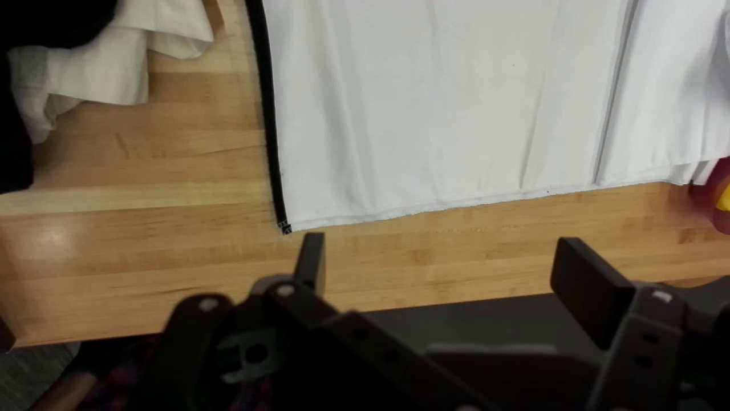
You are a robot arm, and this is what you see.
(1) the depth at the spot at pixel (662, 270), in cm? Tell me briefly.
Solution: The estimated depth of the spot at pixel (662, 270) from the camera is 60.7 centimeters.
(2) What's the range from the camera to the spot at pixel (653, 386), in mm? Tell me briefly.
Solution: Measured from the camera, the spot at pixel (653, 386) is 76 millimeters away.
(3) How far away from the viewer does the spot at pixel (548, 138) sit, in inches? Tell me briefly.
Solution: The spot at pixel (548, 138) is at a depth of 17.8 inches.
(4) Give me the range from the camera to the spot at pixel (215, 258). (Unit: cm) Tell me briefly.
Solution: The distance from the camera to the spot at pixel (215, 258) is 45.9 centimeters.
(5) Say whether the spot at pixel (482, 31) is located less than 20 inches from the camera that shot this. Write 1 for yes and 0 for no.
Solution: 1
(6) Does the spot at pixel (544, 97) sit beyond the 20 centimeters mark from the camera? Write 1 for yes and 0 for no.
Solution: 1
